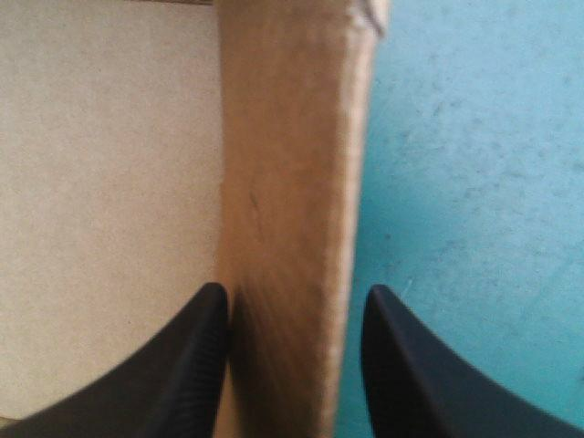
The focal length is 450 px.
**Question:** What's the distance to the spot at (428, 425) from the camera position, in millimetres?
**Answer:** 70 millimetres.

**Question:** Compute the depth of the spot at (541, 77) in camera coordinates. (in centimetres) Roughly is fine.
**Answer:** 15 centimetres.

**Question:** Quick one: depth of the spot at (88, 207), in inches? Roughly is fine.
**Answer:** 7 inches.

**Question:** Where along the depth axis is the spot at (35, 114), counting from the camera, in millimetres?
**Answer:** 165 millimetres.

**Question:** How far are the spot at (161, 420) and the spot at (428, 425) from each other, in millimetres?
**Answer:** 40 millimetres.

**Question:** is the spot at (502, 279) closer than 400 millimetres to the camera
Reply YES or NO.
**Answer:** YES.

